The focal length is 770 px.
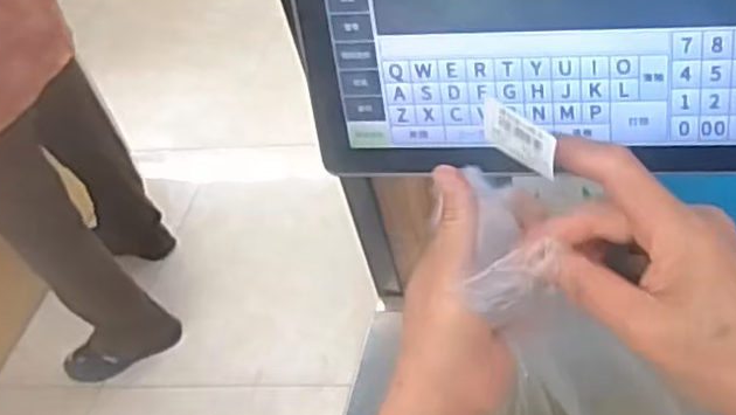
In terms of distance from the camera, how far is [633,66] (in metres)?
0.506

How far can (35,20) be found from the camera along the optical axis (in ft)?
4.919

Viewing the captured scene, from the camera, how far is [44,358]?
196.9cm

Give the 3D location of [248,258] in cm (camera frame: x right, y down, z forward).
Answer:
(-29.1, 12.3, 214.8)

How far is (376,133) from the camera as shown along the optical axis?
58.7 cm

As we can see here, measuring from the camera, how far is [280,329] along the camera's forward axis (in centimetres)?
194.2

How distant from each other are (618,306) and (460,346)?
84 mm

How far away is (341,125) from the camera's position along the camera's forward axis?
0.592 m

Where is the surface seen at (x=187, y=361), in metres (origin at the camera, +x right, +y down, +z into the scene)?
(-0.390, 0.340, 1.948)

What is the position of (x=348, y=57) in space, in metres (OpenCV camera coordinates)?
(-0.011, -0.109, 0.564)

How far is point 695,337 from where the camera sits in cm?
30.0

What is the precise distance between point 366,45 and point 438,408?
0.278 metres

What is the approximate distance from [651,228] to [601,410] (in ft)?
0.526

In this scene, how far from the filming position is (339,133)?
0.595m

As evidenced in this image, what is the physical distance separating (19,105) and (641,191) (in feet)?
4.890

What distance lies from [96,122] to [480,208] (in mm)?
1592

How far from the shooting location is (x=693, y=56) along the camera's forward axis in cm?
49.0
